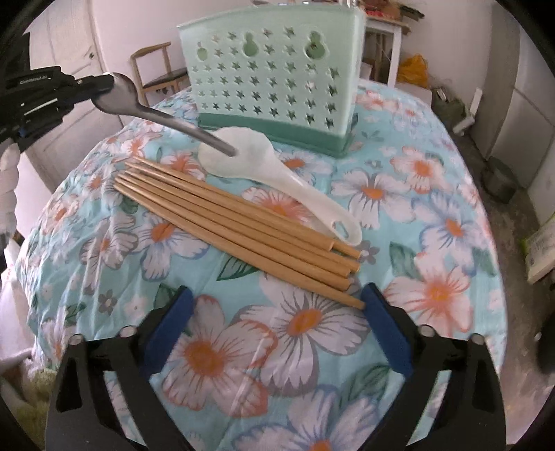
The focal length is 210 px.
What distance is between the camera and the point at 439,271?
10.9 centimetres

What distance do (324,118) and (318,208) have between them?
0.293 feet

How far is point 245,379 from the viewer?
8.4cm

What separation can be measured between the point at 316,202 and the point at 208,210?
7.7cm

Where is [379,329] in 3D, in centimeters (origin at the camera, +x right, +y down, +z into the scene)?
(4.8, 4.6, 8.1)

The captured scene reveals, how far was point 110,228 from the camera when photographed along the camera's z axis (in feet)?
0.47

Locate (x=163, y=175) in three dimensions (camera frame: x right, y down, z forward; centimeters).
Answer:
(-10.1, -4.9, 17.1)

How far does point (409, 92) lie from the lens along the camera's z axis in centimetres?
113.6

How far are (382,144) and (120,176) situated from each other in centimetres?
27.9

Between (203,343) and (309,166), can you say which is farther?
(309,166)

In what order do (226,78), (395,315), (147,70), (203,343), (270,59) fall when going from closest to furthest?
(395,315) < (203,343) < (270,59) < (226,78) < (147,70)

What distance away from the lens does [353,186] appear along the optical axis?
154mm

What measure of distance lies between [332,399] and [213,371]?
0.197ft

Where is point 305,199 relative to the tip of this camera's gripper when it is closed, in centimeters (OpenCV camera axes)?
(2.1, -5.8, 2.1)

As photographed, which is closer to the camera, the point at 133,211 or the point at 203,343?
the point at 203,343

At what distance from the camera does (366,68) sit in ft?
3.42

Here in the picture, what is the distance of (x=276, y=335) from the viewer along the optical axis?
0.10 m

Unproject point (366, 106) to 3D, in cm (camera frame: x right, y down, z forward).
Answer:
(12.3, -16.4, 23.2)

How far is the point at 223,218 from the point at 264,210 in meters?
0.03

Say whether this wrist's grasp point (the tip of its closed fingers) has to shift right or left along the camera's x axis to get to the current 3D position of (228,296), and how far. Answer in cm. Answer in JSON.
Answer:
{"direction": "left", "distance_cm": 2.7}

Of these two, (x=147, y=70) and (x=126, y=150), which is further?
(x=147, y=70)

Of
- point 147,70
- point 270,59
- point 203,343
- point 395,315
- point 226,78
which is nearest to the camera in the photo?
point 395,315

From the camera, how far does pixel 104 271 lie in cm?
11.9

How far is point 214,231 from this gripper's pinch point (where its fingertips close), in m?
0.05

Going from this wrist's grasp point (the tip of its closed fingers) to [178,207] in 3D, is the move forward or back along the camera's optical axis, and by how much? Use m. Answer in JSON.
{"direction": "forward", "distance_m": 0.019}

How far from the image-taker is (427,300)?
0.10 meters

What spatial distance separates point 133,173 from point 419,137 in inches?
12.91
